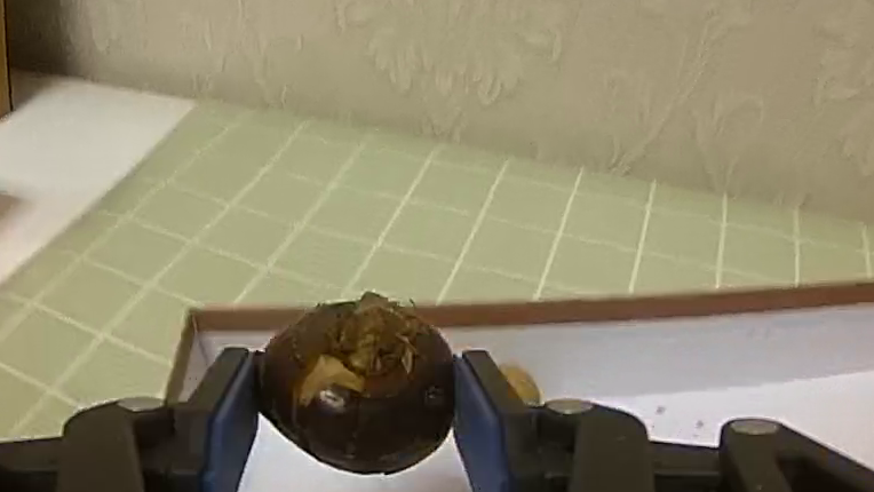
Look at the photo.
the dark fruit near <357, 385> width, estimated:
34 mm
